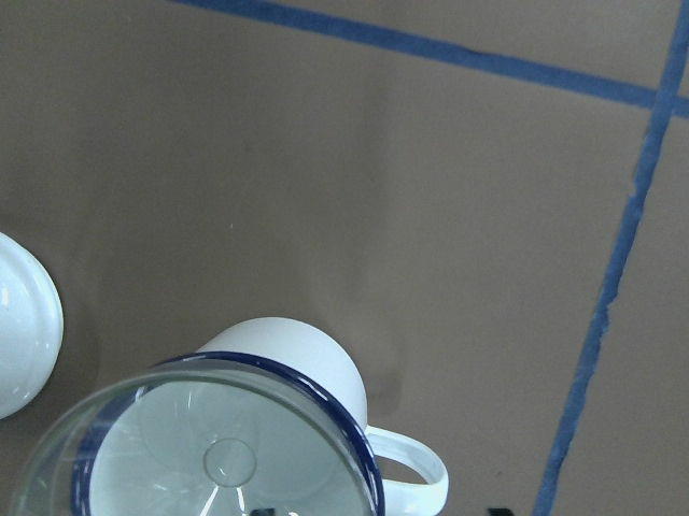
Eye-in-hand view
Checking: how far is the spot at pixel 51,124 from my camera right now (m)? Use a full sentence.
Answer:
Seen from the camera, the spot at pixel 51,124 lies at a depth of 0.260 metres.
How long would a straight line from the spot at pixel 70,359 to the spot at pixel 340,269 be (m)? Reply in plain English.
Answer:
Straight-line distance, the spot at pixel 70,359 to the spot at pixel 340,269: 0.156 metres.
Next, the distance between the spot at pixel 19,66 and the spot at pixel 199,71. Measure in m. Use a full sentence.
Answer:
The 3D distance between the spot at pixel 19,66 and the spot at pixel 199,71 comes to 0.096 metres.
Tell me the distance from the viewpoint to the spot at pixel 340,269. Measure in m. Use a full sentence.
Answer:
The scene depth at the spot at pixel 340,269 is 0.259 metres.
